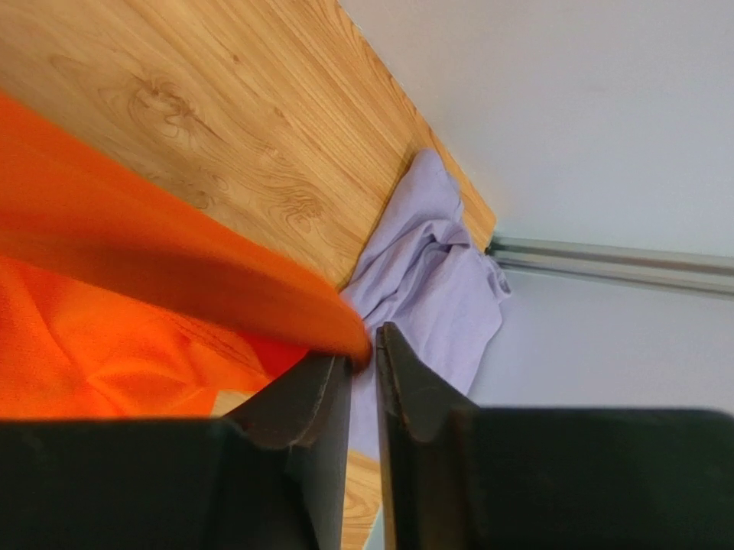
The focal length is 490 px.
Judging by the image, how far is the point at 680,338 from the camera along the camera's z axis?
467 millimetres

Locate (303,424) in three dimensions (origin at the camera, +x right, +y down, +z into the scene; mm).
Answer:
(-9, 22, 74)

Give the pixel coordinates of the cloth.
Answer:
[53,286]

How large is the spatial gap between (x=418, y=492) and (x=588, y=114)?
378 millimetres

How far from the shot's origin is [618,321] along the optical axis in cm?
50.7

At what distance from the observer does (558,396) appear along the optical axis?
511 millimetres

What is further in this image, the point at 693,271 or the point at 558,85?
the point at 693,271

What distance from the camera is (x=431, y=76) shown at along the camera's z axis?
0.398 metres

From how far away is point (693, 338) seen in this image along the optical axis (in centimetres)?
46.2

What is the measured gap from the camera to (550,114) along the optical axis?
38.2 centimetres

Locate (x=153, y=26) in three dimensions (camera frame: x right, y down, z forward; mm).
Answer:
(-121, -141, 275)

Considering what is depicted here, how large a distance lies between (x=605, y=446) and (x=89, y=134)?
0.293 m

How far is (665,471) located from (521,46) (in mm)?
357

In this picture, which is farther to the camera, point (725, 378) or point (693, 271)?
point (693, 271)

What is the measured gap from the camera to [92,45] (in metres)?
0.254

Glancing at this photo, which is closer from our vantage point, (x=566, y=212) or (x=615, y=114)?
(x=615, y=114)

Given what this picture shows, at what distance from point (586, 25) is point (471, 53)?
0.084m

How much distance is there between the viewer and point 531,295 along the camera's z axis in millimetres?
578
